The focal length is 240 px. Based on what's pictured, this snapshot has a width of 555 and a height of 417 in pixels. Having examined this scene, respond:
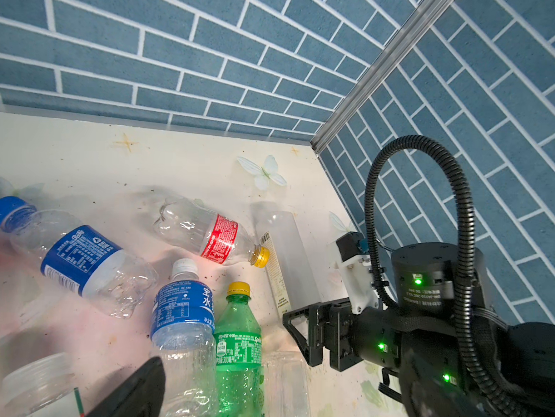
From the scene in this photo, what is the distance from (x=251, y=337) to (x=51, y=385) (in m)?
0.17

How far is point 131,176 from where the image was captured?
36.2 cm

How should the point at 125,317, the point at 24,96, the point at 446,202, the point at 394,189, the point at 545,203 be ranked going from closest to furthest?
the point at 125,317
the point at 24,96
the point at 545,203
the point at 446,202
the point at 394,189

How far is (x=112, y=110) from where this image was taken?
414 mm

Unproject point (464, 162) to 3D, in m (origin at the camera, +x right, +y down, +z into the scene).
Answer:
(0.380, -0.085, 0.489)

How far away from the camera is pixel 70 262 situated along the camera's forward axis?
22.4 cm

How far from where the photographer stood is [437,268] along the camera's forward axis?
19.1 centimetres

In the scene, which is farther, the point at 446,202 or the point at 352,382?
the point at 446,202

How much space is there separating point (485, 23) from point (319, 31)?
30.3 cm

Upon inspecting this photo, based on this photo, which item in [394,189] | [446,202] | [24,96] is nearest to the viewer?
[24,96]

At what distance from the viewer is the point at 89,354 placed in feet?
0.78

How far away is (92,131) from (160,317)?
0.29 meters

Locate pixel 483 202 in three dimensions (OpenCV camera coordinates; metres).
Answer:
(0.407, -0.009, 0.470)

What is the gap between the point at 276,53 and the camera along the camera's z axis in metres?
0.46

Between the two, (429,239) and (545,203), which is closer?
(545,203)

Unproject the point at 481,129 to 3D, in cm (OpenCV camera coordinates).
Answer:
(39.2, -14.0, 46.7)

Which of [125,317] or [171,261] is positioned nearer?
[125,317]

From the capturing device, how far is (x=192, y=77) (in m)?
0.43

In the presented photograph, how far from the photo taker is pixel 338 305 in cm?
27.9

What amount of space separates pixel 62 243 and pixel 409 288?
321 millimetres

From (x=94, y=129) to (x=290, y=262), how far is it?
0.36 meters

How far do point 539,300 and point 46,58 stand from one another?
841 millimetres

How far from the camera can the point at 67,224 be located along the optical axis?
0.825ft
